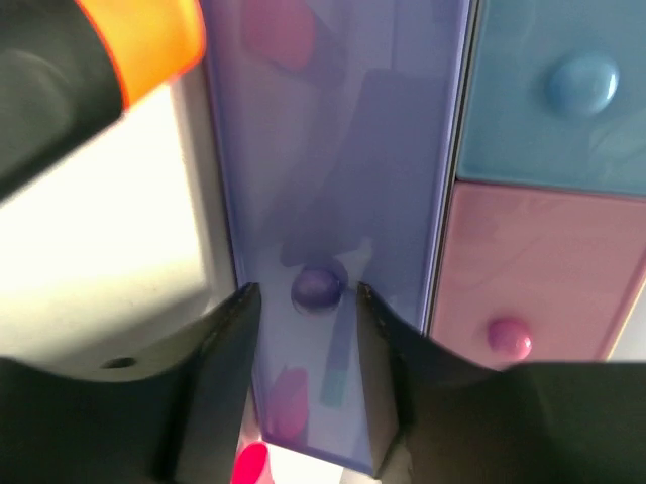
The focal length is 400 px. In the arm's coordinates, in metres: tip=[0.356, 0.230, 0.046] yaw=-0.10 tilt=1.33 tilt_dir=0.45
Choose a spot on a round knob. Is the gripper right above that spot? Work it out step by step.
Round knob: pixel (320, 287)
Where the gripper would land: (306, 291)
Offset right in the picture ~ -0.003 m
Offset up in the picture ~ 0.005 m
Picture right, in the arm's axes = (cos(yaw), sin(yaw)) = (cos(-0.10), sin(-0.10)) = (0.995, -0.100)
Picture up, in the arm's axes = (-sin(yaw), cos(yaw)) = (0.100, 0.995)
Move = offset right * picture right + offset up * picture up = -0.003 * (0.995, -0.100) + 0.005 * (0.100, 0.995) = (-0.002, 0.005) m
New position = tip + move = (0.356, 0.230) + (-0.002, 0.005) = (0.354, 0.235) m
Length of the move = sqrt((-0.002)**2 + 0.005**2) = 0.005 m
Lined up (within 0.02 m)? 0.005 < 0.02, so yes
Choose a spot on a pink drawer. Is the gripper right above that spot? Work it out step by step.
Pink drawer: pixel (525, 273)
Where the gripper would land: (306, 291)
Offset right in the picture ~ 0.047 m
Offset up in the picture ~ -0.001 m
Picture right, in the arm's axes = (cos(yaw), sin(yaw)) = (cos(-0.10), sin(-0.10)) = (0.995, -0.100)
Picture up, in the arm's axes = (-sin(yaw), cos(yaw)) = (0.100, 0.995)
Move = offset right * picture right + offset up * picture up = 0.047 * (0.995, -0.100) + (-0.001) * (0.100, 0.995) = (0.047, -0.006) m
New position = tip + move = (0.356, 0.230) + (0.047, -0.006) = (0.403, 0.224) m
Length of the move = sqrt(0.047**2 + (-0.006)**2) = 0.047 m
Lined up (within 0.02 m)? 0.047 >= 0.02, so no
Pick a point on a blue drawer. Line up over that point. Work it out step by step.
Blue drawer: pixel (565, 91)
Where the gripper would land: (306, 291)
Offset right in the picture ~ 0.034 m
Offset up in the picture ~ 0.073 m
Picture right, in the arm's axes = (cos(yaw), sin(yaw)) = (cos(-0.10), sin(-0.10)) = (0.995, -0.100)
Picture up, in the arm's axes = (-sin(yaw), cos(yaw)) = (0.100, 0.995)
Move = offset right * picture right + offset up * picture up = 0.034 * (0.995, -0.100) + 0.073 * (0.100, 0.995) = (0.041, 0.069) m
New position = tip + move = (0.356, 0.230) + (0.041, 0.069) = (0.397, 0.299) m
Length of the move = sqrt(0.041**2 + 0.069**2) = 0.080 m
Lined up before the move (within 0.02 m)? 0.080 >= 0.02, so no
